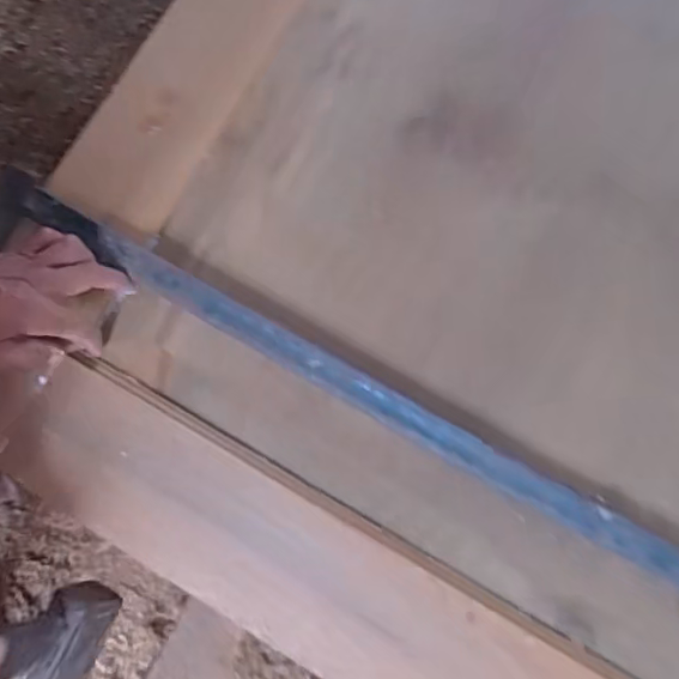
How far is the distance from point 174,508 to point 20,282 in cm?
22.7

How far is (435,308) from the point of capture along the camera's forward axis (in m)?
0.640

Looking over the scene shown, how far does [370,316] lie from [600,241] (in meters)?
0.228

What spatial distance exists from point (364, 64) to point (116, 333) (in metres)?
0.366

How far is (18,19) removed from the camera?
81.8 cm

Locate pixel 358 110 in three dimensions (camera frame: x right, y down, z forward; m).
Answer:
(0.018, -0.234, 0.664)

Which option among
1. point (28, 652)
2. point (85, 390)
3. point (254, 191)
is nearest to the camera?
point (28, 652)

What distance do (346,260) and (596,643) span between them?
1.223 ft

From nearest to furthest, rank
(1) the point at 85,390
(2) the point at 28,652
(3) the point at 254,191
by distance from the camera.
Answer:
(2) the point at 28,652 → (1) the point at 85,390 → (3) the point at 254,191

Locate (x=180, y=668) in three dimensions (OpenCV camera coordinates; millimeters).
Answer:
(-136, 265, 588)

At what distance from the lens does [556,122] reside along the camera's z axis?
2.165ft

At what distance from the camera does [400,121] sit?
66.6 cm

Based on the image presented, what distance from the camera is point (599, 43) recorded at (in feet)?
2.176

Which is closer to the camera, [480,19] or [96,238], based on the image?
[96,238]

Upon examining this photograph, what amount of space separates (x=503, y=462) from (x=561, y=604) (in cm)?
11.9

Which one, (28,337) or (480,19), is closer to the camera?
(28,337)

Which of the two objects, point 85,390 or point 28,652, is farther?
point 85,390

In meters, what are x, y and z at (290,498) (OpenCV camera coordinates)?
(-0.046, 0.129, 0.595)

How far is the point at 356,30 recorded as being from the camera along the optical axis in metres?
0.668

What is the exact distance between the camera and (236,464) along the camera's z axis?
1.946ft

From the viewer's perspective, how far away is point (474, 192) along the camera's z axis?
2.170ft

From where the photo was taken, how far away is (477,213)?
65.9 centimetres

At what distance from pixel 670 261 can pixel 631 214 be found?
0.054 meters
